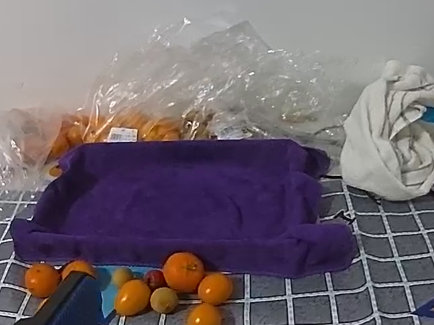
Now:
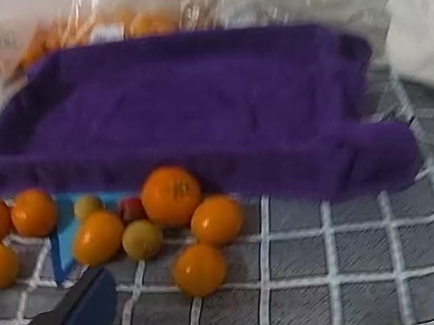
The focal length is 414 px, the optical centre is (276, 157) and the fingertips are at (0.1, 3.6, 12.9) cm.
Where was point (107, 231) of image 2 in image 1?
[139, 293]
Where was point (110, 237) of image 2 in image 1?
[141, 297]
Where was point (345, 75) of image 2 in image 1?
[306, 187]
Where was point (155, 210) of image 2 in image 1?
[172, 280]
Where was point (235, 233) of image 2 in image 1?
[227, 297]
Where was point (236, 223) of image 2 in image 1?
[228, 290]
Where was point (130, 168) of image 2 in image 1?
[152, 250]
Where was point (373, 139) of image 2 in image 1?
[322, 237]
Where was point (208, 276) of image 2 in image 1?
[210, 324]
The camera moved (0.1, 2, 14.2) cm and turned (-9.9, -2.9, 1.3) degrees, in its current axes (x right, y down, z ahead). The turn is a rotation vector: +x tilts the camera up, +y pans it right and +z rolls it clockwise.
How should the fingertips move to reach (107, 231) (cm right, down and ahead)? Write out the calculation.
In image 1: (139, 293)
Lens distortion: significant, but it mostly cancels in the depth
Corrected for the turn = (139, 293) rotated by (9.9, 2.9, -1.3) degrees = (169, 219)
Parallax in x = 169 − 107 = 62 px
Pixels from centre = 169 − 276 = -107 px
Depth = (focal length × move right − pixels from centre × move ahead) ÷ parallax = (414 × 0.1 − (-107) × 14.2) ÷ 62 = (41.4 − (-1519.4)) ÷ 62 = 1560.8 ÷ 62 = 25.2 cm
Right of the camera ≈ -11.1 cm
Down from the camera ≈ 4.8 cm
From the fingertips = (right, down, depth) − fingertips = (-11.1, 4.8, 25.2) − (0.1, 3.6, 12.9) = (-11.2, 1.2, 12.3) cm
Would the fingertips close on that exact spot? no
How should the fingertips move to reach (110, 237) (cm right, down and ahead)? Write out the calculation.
In image 1: (141, 297)
Lens distortion: significant, but it mostly cancels in the depth
Corrected for the turn = (141, 297) rotated by (9.9, 2.9, -1.3) degrees = (171, 222)
Parallax in x = 171 − 110 = 61 px
Pixels from centre = 171 − 276 = -105 px
Depth = (focal length × move right − pixels from centre × move ahead) ÷ parallax = (414 × 0.1 − (-105) × 14.2) ÷ 61 = (41.4 − (-1491)) ÷ 61 = 1532.4 ÷ 61 = 25.1 cm
Right of the camera ≈ -10.8 cm
Down from the camera ≈ 5.2 cm
From the fingertips = (right, down, depth) − fingertips = (-10.8, 5.2, 25.1) − (0.1, 3.6, 12.9) = (-10.9, 1.6, 12.2) cm
Would the fingertips close on that exact spot? no
